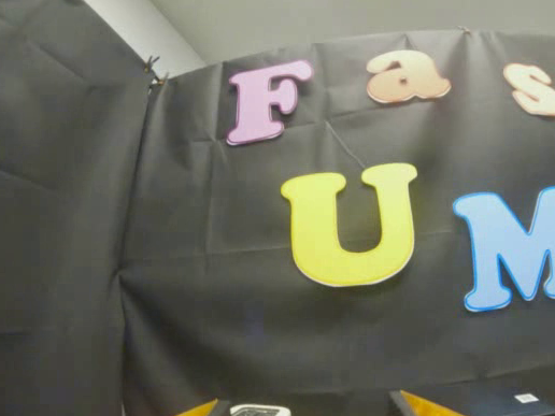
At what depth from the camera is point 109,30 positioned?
1.064 m

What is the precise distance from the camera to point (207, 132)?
3.627 ft

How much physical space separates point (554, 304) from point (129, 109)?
1463 mm

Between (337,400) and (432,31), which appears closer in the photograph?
(337,400)

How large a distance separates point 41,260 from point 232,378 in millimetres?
583

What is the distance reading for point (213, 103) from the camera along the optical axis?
3.798ft

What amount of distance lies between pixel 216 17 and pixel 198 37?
0.262 meters

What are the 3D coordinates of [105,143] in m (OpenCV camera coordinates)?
(-0.545, -0.247, 0.988)

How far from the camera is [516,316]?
0.610 metres

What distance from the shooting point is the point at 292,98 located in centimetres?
106.7

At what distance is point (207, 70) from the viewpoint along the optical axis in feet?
4.164

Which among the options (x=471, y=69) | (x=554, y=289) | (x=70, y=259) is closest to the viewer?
(x=554, y=289)

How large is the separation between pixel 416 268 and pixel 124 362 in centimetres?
85.9

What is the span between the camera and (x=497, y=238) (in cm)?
70.0

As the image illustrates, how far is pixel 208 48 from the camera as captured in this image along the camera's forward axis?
8.285ft

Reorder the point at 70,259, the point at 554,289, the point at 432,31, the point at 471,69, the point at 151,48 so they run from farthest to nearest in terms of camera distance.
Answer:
the point at 151,48
the point at 432,31
the point at 471,69
the point at 70,259
the point at 554,289

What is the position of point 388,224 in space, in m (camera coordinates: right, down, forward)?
(0.266, 0.040, 0.791)

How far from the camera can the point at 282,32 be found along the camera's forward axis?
7.742 feet

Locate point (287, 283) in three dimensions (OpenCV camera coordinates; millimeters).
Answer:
(24, 206, 814)

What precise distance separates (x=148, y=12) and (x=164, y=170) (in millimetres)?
1798

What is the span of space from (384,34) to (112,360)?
1491 mm

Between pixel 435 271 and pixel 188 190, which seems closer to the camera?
pixel 435 271

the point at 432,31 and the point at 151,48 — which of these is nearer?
the point at 432,31
